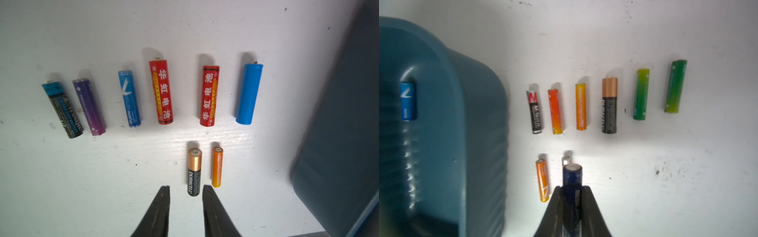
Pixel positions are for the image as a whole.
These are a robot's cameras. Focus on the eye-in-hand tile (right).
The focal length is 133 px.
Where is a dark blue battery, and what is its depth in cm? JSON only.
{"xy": [572, 174], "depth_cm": 8.1}
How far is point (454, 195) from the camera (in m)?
0.171
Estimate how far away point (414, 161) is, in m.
0.173
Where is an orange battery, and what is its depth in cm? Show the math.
Position in the image: (542, 180)
Opposite edges: (541, 159), (546, 201)
Size in the image = √((546 − 541)² + (201 − 159)²) = 42 px
Real size ≈ 4.5 cm
Depth = focal length × real size ÷ size in the image = 133 × 4.5 ÷ 42 = 14.2 cm
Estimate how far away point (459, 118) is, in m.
0.083
